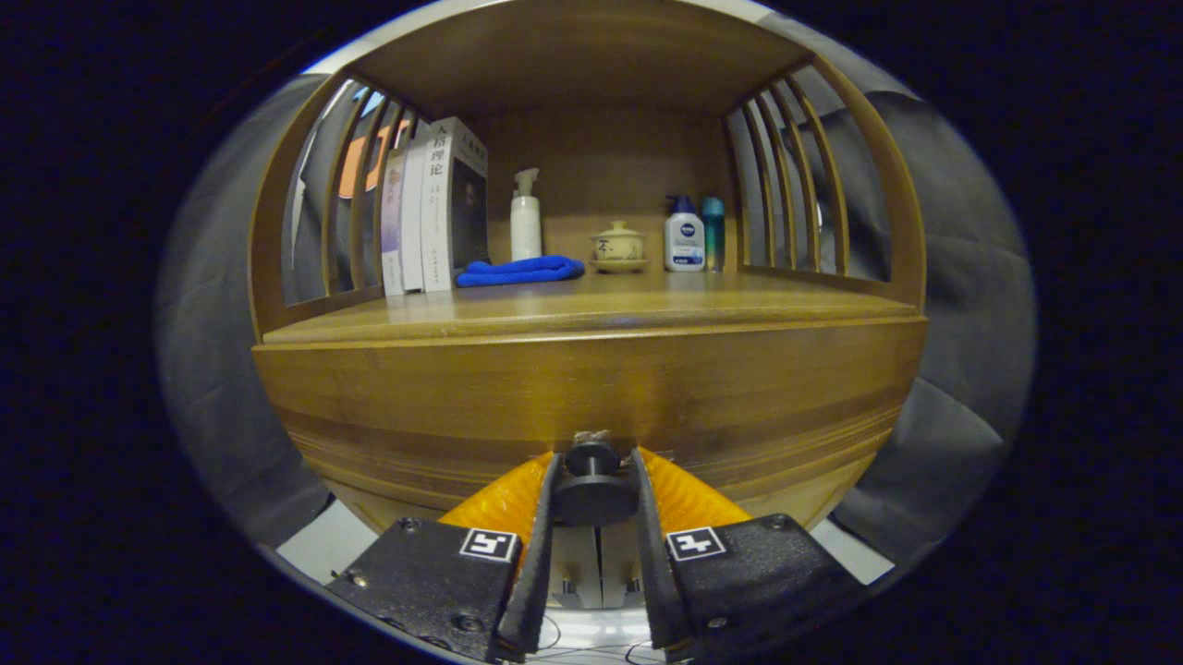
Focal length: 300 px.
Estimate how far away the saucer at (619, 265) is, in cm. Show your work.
Actual size ≈ 7.0 cm
Edge pixels: (593, 266), (645, 266)
Size in pixels = 645 - 593 = 52 px
Depth = focal length * actual size / size in pixels = 300 * 7.0 / 52 = 40.4 cm
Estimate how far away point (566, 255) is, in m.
0.449
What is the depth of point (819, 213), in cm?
24.1
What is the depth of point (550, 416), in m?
0.128
